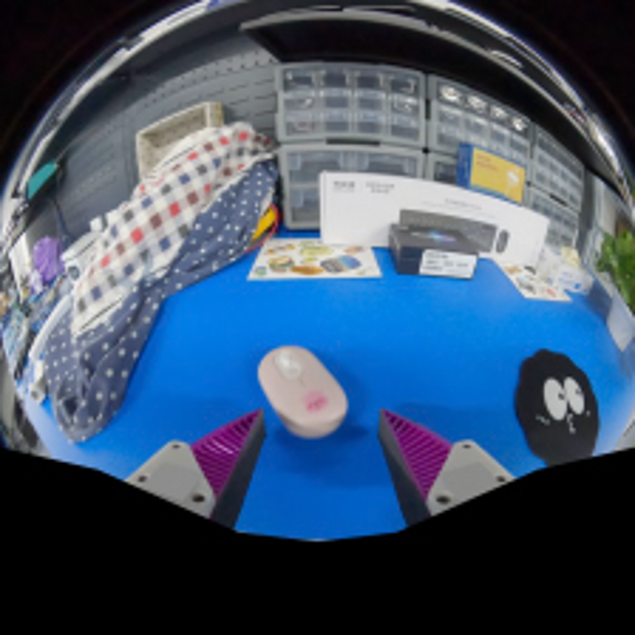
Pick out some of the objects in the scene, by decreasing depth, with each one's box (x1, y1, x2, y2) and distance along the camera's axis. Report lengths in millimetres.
1. food sticker sheet: [247, 238, 383, 281], 432 mm
2. clear plastic drawer cabinet: [278, 145, 425, 230], 420 mm
3. white product box: [320, 173, 550, 266], 410 mm
4. clear plastic drawer cabinet: [425, 153, 456, 184], 387 mm
5. small black box: [388, 224, 479, 278], 355 mm
6. yellow and blue box: [456, 142, 527, 204], 318 mm
7. checkered cloth: [71, 122, 272, 335], 289 mm
8. pink computer mouse: [258, 346, 349, 439], 197 mm

